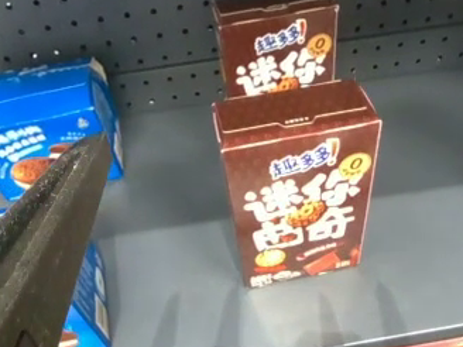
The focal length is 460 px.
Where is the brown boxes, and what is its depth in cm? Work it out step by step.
Position in the image: (297, 178)
Opposite edges: (229, 195), (374, 169)
Size in the image = sqrt((374 - 229)^2 + (195 - 169)^2) = 147 px
Real size: about 9.6 cm
Distance from the camera = focal length * real size / size in the image = 460 * 9.6 / 147 = 30.0 cm
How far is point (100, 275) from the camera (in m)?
0.36
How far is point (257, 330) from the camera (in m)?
0.33
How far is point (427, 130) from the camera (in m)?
0.46
